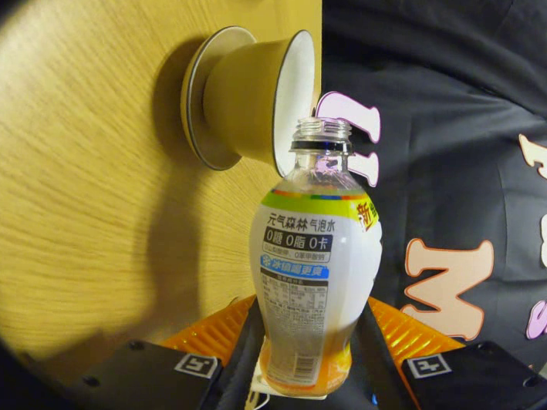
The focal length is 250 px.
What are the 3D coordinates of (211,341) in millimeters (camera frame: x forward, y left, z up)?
(88, 29, -66)

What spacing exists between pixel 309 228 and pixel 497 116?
979 mm

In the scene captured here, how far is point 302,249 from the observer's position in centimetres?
8.4

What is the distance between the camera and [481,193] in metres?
0.60

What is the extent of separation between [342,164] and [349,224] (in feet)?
0.11

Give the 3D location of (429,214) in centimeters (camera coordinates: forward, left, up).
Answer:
(65.2, -47.7, -4.2)

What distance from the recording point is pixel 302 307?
91 millimetres

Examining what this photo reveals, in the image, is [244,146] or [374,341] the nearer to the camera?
[374,341]

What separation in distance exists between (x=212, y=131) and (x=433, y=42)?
96.5 centimetres

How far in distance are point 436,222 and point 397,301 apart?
0.31 metres

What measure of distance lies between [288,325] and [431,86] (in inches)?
35.18

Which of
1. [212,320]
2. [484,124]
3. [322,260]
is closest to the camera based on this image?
[322,260]

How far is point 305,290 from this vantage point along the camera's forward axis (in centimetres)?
8.7

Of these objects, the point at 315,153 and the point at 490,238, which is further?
the point at 490,238

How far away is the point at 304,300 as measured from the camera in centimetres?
8.9

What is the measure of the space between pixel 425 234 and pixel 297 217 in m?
0.74

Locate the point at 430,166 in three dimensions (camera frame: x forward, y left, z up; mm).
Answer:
(644, -486, 131)

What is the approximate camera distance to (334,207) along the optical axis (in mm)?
86

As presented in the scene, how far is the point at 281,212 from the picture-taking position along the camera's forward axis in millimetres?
91

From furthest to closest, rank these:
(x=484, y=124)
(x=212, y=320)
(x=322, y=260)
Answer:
(x=484, y=124) > (x=212, y=320) > (x=322, y=260)

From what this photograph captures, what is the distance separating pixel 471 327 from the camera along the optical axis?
1.629 feet

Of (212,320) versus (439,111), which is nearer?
(212,320)

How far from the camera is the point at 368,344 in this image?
0.09m
